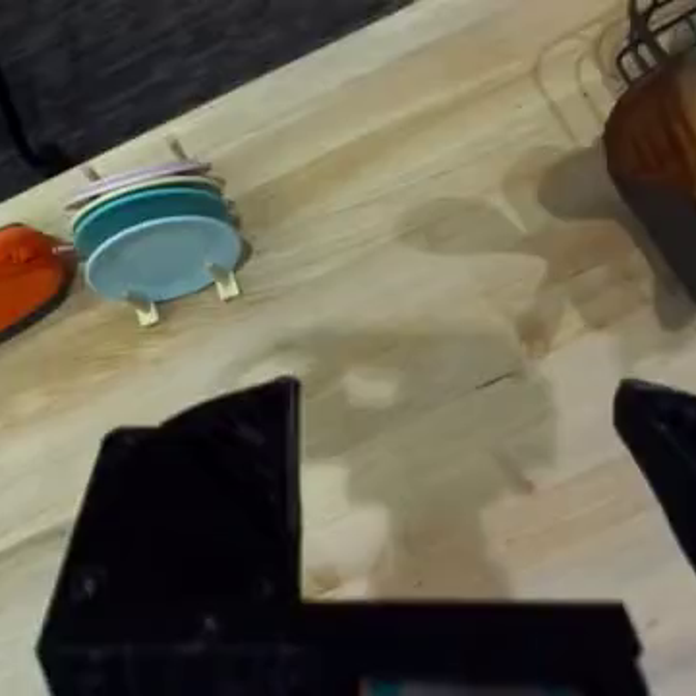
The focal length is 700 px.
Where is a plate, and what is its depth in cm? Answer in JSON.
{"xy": [147, 263], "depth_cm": 51.0}
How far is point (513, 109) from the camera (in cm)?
58.3
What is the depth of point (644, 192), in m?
0.481
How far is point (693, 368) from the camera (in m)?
0.541
